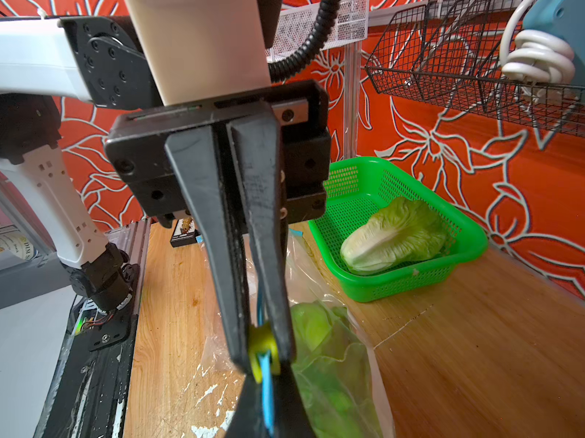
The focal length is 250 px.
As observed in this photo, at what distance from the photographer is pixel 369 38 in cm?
71.4

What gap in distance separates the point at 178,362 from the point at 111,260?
0.714 feet

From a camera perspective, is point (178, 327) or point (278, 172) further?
point (178, 327)

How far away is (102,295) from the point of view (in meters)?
0.451

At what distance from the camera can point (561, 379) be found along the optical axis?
35.7 centimetres

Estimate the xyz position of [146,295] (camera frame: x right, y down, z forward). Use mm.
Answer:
(-328, 159, 525)

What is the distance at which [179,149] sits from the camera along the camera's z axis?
3.55 inches

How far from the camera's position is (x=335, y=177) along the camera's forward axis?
690mm

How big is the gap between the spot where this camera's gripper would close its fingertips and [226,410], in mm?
342

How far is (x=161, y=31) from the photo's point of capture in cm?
9.4

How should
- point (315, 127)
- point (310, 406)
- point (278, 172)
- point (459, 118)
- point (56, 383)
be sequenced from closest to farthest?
point (278, 172)
point (315, 127)
point (310, 406)
point (56, 383)
point (459, 118)

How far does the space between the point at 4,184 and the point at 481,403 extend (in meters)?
1.086

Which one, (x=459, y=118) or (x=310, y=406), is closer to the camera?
(x=310, y=406)

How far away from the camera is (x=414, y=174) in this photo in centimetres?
71.4

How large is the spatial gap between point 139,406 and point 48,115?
1.341ft

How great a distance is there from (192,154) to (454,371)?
17.49 inches

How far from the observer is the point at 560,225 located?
45.6 centimetres

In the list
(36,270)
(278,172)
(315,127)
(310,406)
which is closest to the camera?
(278,172)

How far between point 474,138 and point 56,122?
72.9 centimetres

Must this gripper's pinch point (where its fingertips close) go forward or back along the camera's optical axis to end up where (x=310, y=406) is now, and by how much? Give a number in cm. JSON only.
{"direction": "forward", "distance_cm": 11.5}

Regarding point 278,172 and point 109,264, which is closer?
point 278,172

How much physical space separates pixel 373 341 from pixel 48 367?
0.580 metres

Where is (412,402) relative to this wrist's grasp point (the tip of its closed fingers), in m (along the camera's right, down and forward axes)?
(0.166, 0.177, 0.251)

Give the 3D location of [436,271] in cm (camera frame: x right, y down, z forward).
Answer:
(23.6, 8.0, 43.4)

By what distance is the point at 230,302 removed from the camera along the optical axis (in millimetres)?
77

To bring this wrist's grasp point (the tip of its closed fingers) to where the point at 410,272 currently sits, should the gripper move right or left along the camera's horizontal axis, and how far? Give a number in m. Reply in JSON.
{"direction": "right", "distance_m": 0.181}

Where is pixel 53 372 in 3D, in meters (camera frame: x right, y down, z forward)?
(-0.431, 0.259, 0.406)
